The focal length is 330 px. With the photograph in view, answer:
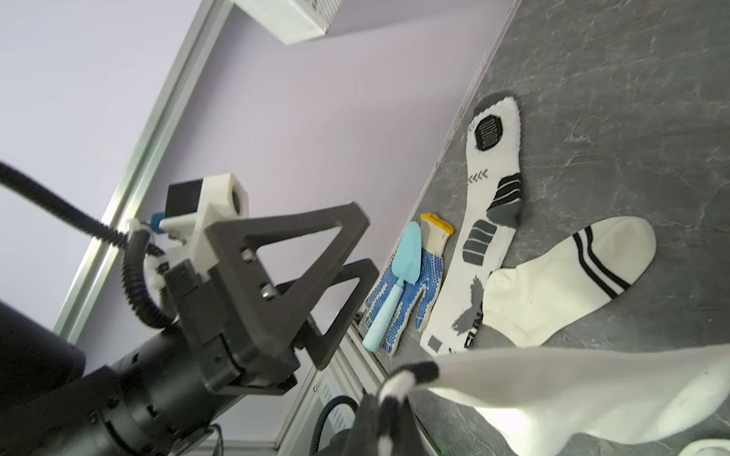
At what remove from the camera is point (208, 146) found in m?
0.456

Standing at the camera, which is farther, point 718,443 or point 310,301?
point 718,443

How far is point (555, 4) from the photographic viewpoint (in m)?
0.475

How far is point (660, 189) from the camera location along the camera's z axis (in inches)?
11.76

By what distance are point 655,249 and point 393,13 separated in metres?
0.446

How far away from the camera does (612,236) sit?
316 mm

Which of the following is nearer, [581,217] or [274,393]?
[274,393]

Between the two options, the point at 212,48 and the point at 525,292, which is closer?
the point at 525,292

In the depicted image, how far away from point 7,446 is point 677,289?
0.425 meters

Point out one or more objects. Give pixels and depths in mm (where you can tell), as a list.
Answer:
- striped sock [596, 400]
- table [672, 67]: 325 mm

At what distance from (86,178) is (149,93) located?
0.120 m

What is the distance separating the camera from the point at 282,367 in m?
0.161

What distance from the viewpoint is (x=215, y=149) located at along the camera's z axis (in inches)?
18.10

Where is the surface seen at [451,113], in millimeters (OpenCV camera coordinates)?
(157, -191, 587)

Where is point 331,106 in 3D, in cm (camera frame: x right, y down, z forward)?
(-5.0, -17.2, 50.4)

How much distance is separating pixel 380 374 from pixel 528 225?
29.4 cm

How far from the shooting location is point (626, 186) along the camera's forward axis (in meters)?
0.324

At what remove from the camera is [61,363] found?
0.162 metres
